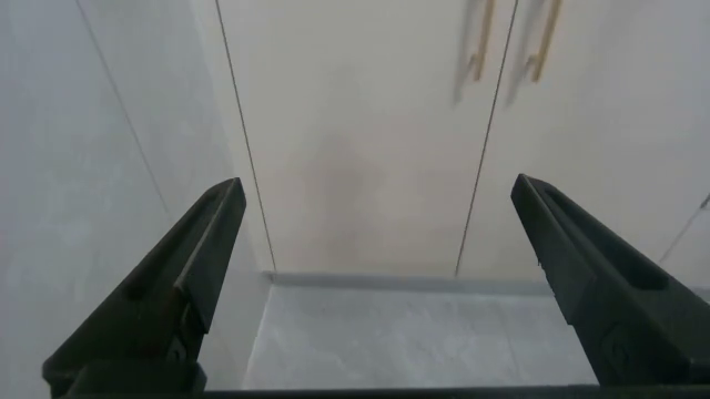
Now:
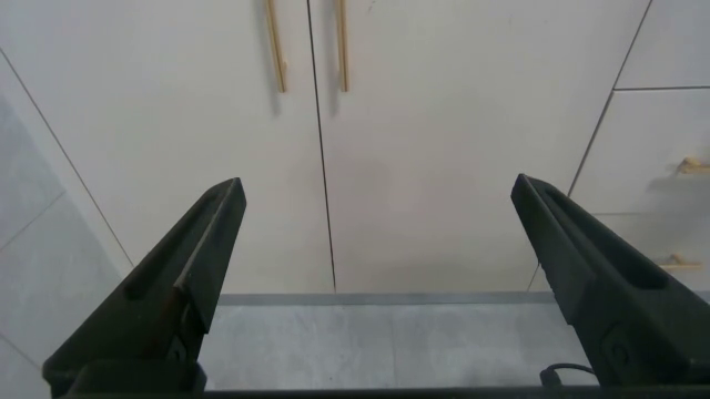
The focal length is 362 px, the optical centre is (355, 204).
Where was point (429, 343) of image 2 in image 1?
[539, 327]
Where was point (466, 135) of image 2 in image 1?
[621, 127]
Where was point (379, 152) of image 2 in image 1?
[538, 140]
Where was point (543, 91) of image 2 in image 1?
[704, 87]
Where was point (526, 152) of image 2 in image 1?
[671, 145]
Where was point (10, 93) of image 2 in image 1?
[218, 74]
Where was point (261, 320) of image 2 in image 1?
[373, 303]
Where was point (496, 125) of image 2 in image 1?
[651, 119]
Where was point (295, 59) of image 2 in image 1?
[489, 51]
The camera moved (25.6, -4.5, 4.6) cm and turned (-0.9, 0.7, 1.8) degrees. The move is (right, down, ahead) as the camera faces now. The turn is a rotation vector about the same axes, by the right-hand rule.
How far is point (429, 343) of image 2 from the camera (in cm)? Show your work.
Same point in image 1: (539, 327)
Lens distortion: small
With the camera's turn undone = (539, 327) rotated by (0.9, -0.7, -1.8) degrees = (536, 314)
Shift in x = 536 - 429 = 107 px
Pixels from centre = 536 - 355 = 181 px
Depth = (focal length * move right - pixels from centre * move ahead) / shift = (362 * 25.6 - 181 * 4.6) / 107 = (9267.2 - 832.6) / 107 = 8434.6 / 107 = 78.8 cm
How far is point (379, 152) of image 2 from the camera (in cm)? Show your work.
Same point in image 1: (538, 140)
Lens distortion: small
With the camera's turn undone = (538, 140) rotated by (0.9, -0.7, -1.8) degrees = (531, 129)
Shift in x = 531 - 379 = 152 px
Pixels from centre = 531 - 355 = 176 px
Depth = (focal length * move right - pixels from centre * move ahead) / shift = (362 * 25.6 - 176 * 4.6) / 152 = (9267.2 - 809.6) / 152 = 8457.6 / 152 = 55.6 cm
